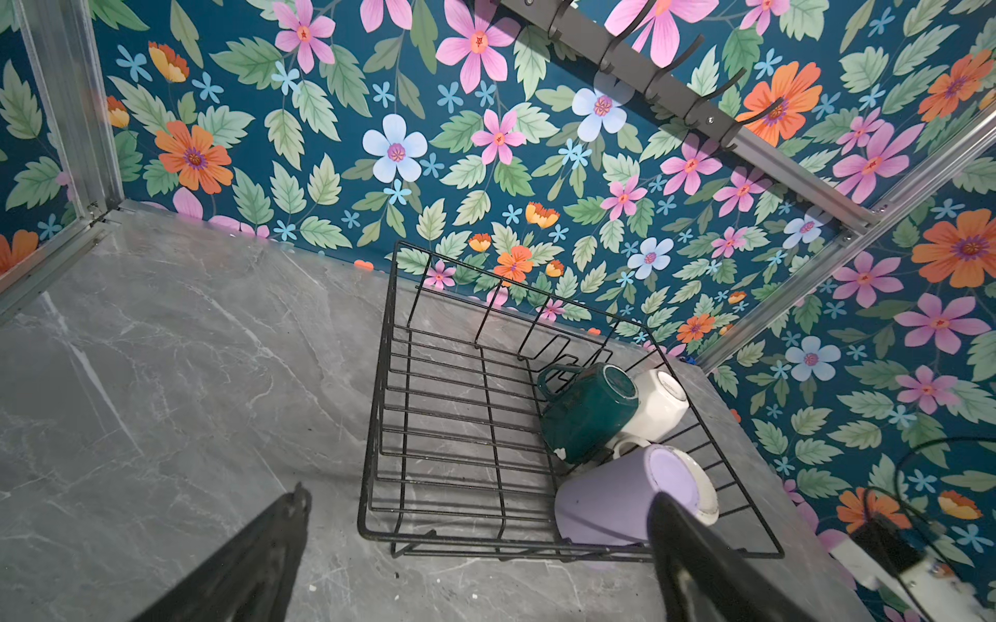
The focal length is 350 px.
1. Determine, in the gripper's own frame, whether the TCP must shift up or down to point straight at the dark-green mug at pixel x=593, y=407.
In the gripper frame, the vertical direction toward the dark-green mug at pixel x=593, y=407 is down.
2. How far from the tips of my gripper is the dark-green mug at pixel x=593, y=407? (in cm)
The gap from the gripper tips to the dark-green mug at pixel x=593, y=407 is around 33.7 centimeters.
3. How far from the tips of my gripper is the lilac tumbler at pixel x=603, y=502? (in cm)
The gap from the gripper tips to the lilac tumbler at pixel x=603, y=502 is around 29.7 centimeters.
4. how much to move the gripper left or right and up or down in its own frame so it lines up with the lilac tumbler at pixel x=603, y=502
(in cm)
In the gripper's frame, pointing the fingers straight at the lilac tumbler at pixel x=603, y=502 calls for a shift of 12.5 centimeters to the right and 21.5 centimeters down.
